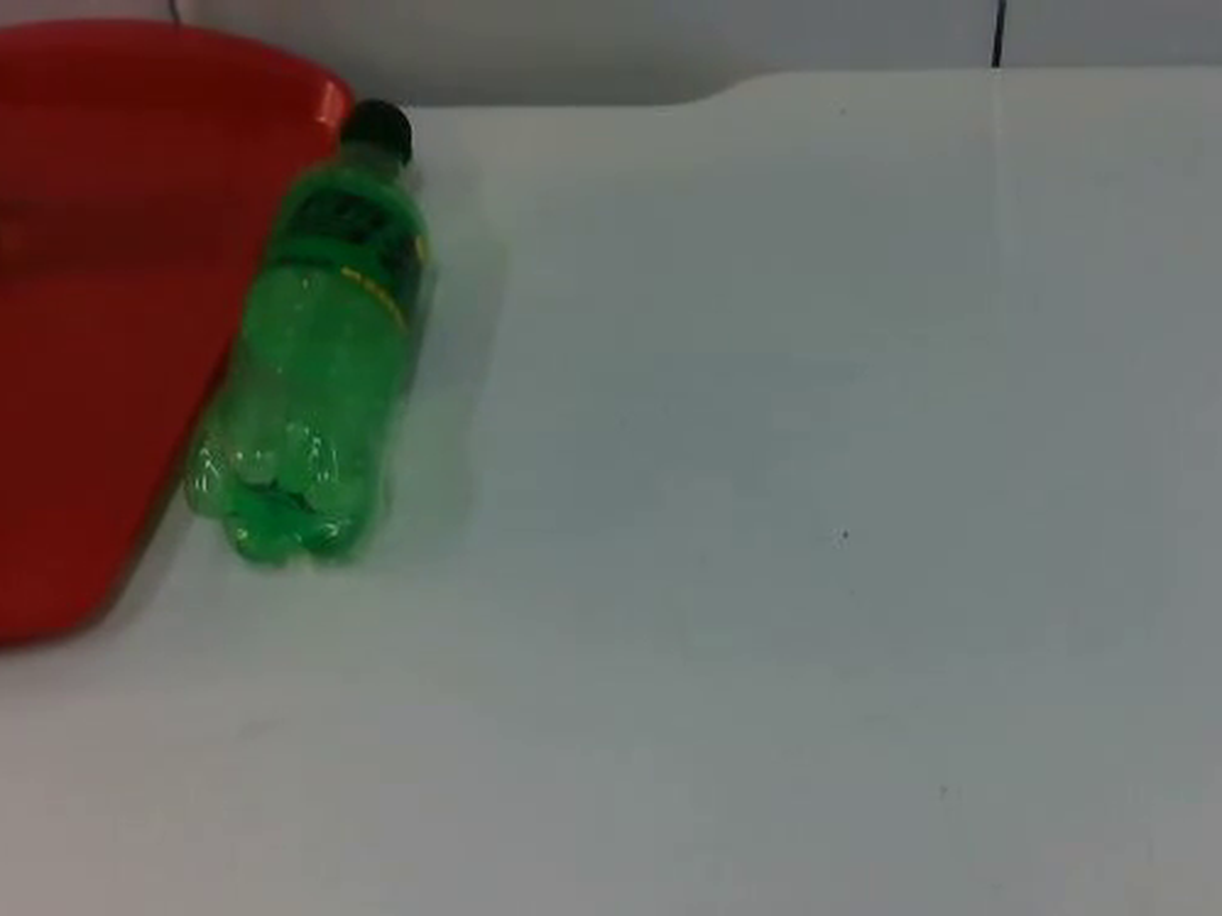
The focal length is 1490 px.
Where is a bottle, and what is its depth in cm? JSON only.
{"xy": [287, 451], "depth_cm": 50.5}
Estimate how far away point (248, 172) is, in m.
0.690
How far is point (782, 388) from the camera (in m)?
0.588
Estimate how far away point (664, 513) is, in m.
0.546
